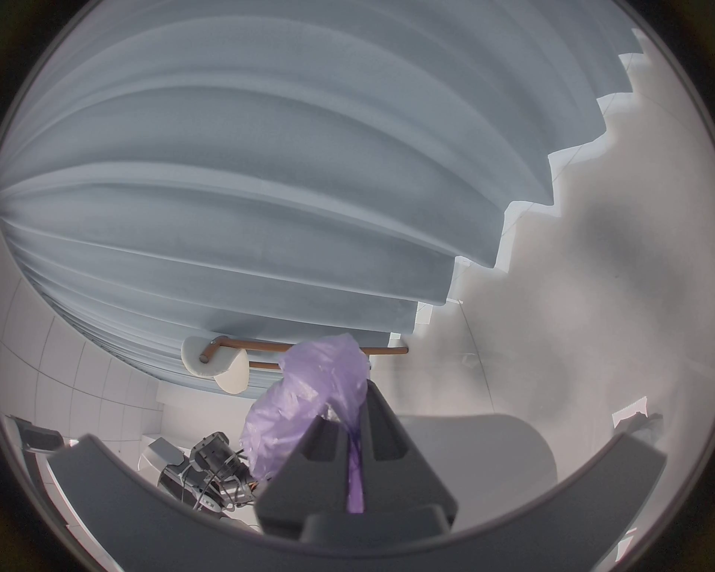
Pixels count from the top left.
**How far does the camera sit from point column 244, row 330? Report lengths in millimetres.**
614

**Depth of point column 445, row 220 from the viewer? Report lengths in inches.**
13.8

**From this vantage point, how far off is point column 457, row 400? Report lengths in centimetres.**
47.8

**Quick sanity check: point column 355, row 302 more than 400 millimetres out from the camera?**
yes

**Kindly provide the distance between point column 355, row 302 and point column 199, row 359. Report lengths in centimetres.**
47.4

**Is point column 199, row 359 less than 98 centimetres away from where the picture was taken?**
yes

